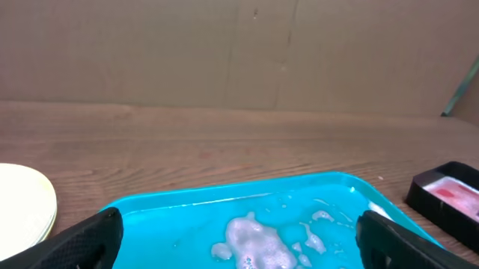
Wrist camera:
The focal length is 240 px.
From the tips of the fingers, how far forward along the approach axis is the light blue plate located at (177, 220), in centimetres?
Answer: 15.4 centimetres
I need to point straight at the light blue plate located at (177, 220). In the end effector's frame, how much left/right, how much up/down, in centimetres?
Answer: left by 7.9 centimetres / down by 15.6 centimetres
